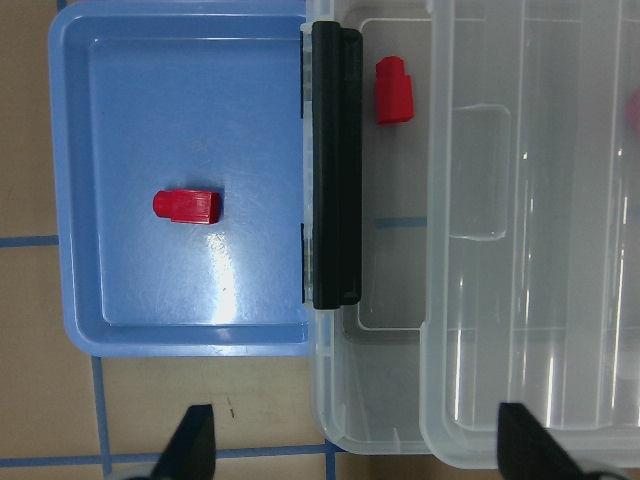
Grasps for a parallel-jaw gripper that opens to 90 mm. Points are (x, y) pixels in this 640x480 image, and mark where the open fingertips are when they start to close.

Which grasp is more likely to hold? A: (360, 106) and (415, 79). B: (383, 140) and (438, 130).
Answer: A

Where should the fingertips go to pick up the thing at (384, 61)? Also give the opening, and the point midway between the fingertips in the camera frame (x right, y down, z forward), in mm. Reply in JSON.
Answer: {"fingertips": [[361, 95], [417, 91]], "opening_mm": 54, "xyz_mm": [63, -140, 445]}

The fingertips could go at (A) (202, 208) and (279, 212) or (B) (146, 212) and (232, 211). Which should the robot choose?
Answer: B

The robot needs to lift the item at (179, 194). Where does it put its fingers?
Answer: [[188, 232], [189, 180]]

